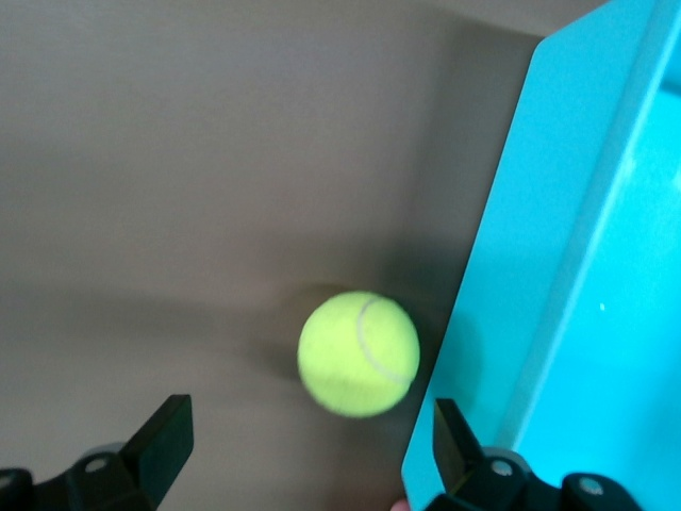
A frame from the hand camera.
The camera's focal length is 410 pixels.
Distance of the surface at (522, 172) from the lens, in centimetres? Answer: 21.6cm.
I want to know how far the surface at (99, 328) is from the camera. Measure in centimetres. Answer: 23.4cm.
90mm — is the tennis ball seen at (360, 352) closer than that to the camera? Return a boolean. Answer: False
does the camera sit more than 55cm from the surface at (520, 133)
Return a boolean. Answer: False
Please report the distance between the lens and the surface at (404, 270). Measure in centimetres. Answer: 25.7cm.
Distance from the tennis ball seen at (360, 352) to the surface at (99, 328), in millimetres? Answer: 150mm.
